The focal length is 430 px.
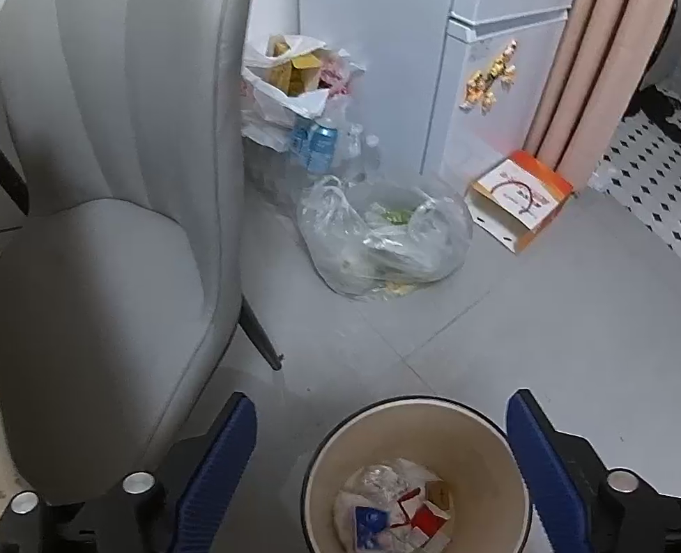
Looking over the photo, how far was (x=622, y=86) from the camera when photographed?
0.83m

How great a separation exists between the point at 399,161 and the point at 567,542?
3.374 feet

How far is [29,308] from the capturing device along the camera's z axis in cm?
47.9

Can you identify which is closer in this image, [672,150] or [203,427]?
[203,427]

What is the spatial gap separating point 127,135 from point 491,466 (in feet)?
2.08

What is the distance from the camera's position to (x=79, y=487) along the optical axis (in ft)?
1.21

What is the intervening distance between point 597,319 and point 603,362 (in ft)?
0.41

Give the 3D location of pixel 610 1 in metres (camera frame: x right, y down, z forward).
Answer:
(0.619, -0.665, 0.708)

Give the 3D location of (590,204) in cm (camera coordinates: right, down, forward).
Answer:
(80.8, -24.2, 121.2)

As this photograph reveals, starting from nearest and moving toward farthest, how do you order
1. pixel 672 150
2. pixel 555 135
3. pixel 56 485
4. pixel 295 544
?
pixel 56 485, pixel 295 544, pixel 555 135, pixel 672 150

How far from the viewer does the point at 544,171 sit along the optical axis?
3.693ft

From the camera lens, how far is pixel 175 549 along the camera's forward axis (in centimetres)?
6.3

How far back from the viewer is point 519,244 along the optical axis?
3.504 feet

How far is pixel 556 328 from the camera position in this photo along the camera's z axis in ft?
3.14

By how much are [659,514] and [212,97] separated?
0.35 m

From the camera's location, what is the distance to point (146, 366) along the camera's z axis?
44.6cm

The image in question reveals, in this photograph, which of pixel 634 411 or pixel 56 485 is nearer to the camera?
pixel 56 485

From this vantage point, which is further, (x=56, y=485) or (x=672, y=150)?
(x=672, y=150)

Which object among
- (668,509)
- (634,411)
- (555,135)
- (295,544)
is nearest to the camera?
(668,509)

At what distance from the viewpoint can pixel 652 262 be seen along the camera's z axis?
1082 mm

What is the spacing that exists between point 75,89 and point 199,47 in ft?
1.07

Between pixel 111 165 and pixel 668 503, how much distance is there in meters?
0.67

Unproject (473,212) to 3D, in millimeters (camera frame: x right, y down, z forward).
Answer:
(366, -179, 1140)
